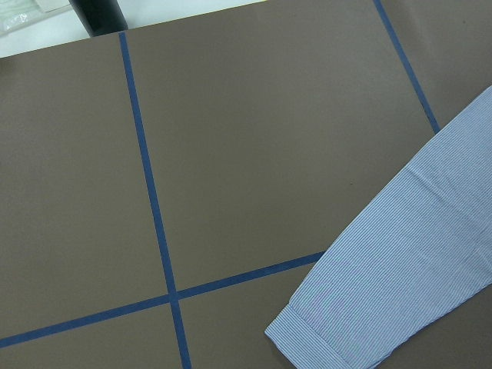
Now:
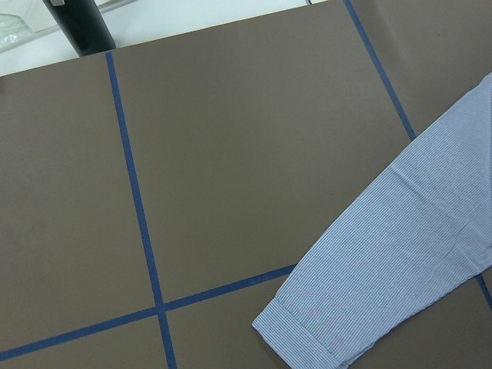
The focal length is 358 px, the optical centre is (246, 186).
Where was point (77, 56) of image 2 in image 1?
[88, 36]
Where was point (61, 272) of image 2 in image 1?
[72, 257]
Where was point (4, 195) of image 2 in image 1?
[14, 177]
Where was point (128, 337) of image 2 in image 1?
[140, 325]
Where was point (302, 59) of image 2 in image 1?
[322, 44]
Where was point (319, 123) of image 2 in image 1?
[339, 110]
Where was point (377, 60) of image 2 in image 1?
[400, 46]
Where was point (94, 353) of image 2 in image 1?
[104, 340]
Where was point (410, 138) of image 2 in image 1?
[432, 129]
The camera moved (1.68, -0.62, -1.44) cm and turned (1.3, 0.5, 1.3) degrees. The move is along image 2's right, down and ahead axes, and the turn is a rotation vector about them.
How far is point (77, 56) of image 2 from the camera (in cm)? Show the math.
Same point in image 1: (88, 36)
Lens distortion: small
Corrected for the turn = (88, 36) rotated by (-1.3, -0.5, -1.3) degrees = (82, 49)
Parallax in y = 49 − 56 = -7 px, too small to triangulate
Depth by eye ≈ 66.1 cm
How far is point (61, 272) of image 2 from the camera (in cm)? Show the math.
Same point in image 1: (72, 257)
Lens distortion: small
Corrected for the turn = (72, 257) rotated by (-1.3, -0.5, -1.3) degrees = (69, 270)
Parallax in x = 69 − 61 = 8 px, too small to triangulate
Depth by eye ≈ 45.6 cm
